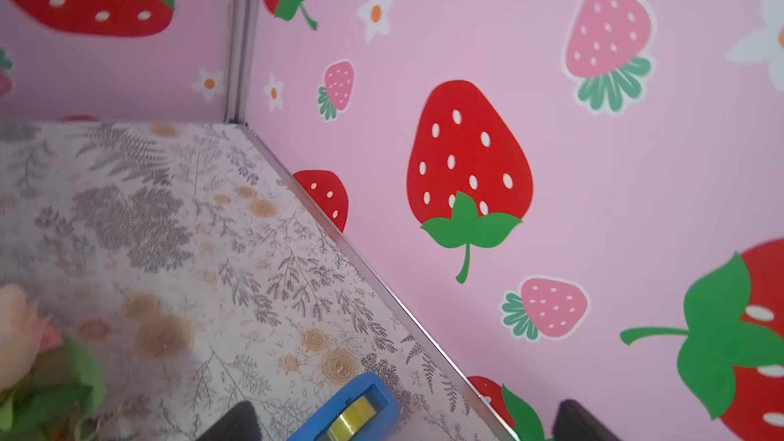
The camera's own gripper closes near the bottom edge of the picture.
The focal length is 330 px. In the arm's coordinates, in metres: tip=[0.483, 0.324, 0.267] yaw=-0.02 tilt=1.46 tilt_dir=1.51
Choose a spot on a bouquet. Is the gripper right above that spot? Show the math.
Bouquet: pixel (26, 381)
Spot straight below the gripper: below the image
Gap right in the image: about -0.192 m
Gap up in the image: about 0.068 m
Image right, in the arm's axes = (cos(yaw), sin(yaw)) = (cos(-0.02), sin(-0.02)) = (1.000, -0.020)
Image up, in the arm's axes = (-sin(yaw), cos(yaw)) = (0.020, 1.000)
Move = gap right * image right + gap up * image up = -0.192 * (1.000, -0.020) + 0.068 * (0.020, 1.000) = (-0.191, 0.072) m
New position = tip + move = (0.483, 0.324) + (-0.191, 0.072) = (0.292, 0.396) m
Length of the move = sqrt((-0.191)^2 + 0.072^2) = 0.204 m
Lined up (within 0.02 m)? 0.204 >= 0.02, so no
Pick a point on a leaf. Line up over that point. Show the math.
Leaf: pixel (717, 298)
Spot straight below the gripper: below the image
Gap right in the image: about 0.264 m
Gap up in the image: about 0.147 m
Image right, in the arm's axes = (cos(yaw), sin(yaw)) = (cos(-0.02), sin(-0.02)) = (1.000, -0.020)
Image up, in the arm's axes = (-sin(yaw), cos(yaw)) = (0.020, 1.000)
Move = gap right * image right + gap up * image up = 0.264 * (1.000, -0.020) + 0.147 * (0.020, 1.000) = (0.267, 0.142) m
New position = tip + move = (0.483, 0.324) + (0.267, 0.142) = (0.750, 0.466) m
Length of the move = sqrt(0.267^2 + 0.142^2) = 0.302 m
Lined up already (within 0.02 m)? 0.302 >= 0.02, so no
